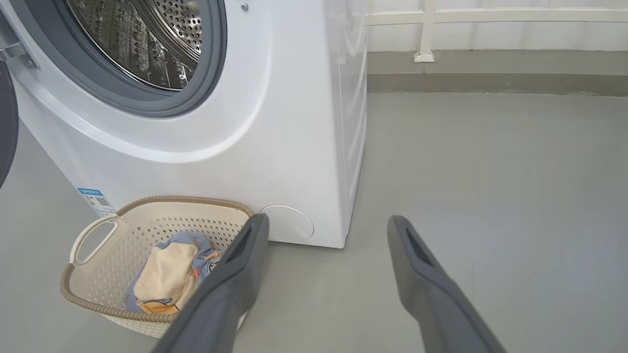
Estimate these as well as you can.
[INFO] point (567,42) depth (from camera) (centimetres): 102.8
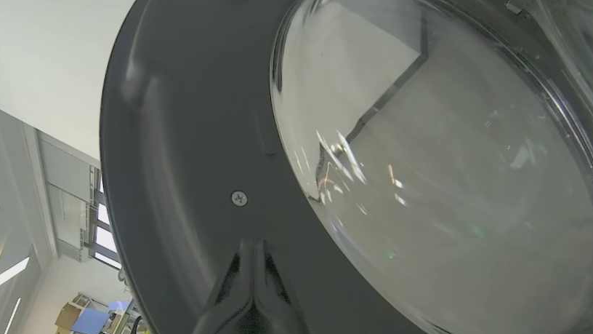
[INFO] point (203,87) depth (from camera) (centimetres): 16.2
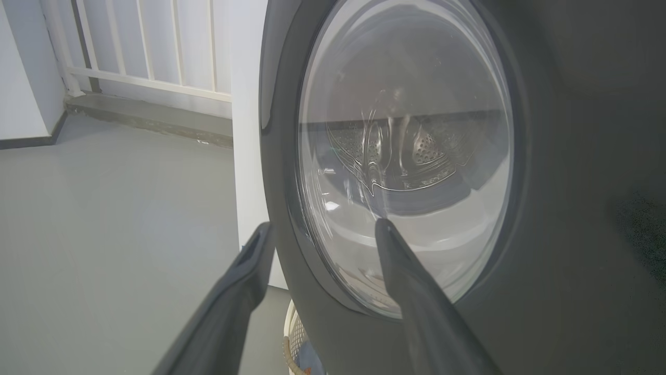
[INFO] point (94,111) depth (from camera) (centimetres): 117.6
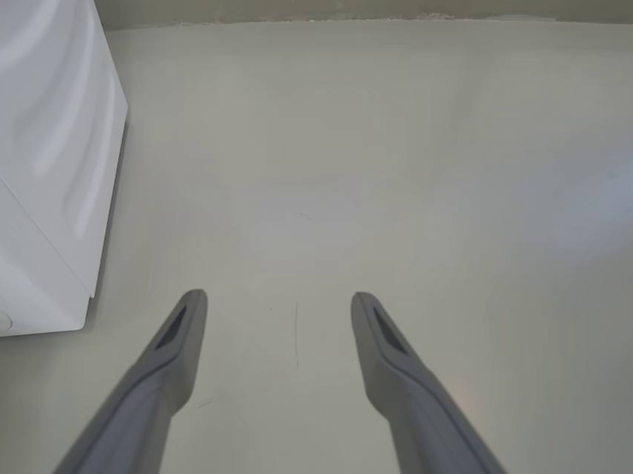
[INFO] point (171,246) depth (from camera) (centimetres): 45.7
